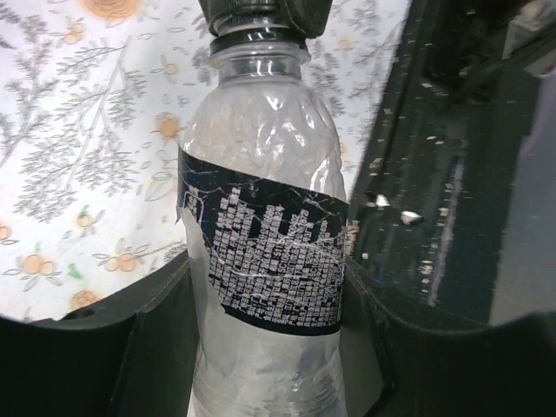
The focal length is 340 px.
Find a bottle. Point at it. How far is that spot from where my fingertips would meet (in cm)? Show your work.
Where the fingertips would meet: pixel (268, 252), depth ≈ 14.9 cm
Bottle: pixel (263, 206), depth ≈ 8.7 cm
Ahead = object depth − fingertip depth = 8.7 − 14.9 = -6.2 cm
Right of the fingertips ≈ -0.1 cm
Down from the fingertips ≈ -1.9 cm
Distance = √(ahead² + right² + down²) = √((-6.2)² + (-0.1)² + (-1.9)²) = 6.5 cm
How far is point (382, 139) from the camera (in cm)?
29.0
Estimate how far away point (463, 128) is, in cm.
30.2
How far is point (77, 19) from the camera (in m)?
0.259
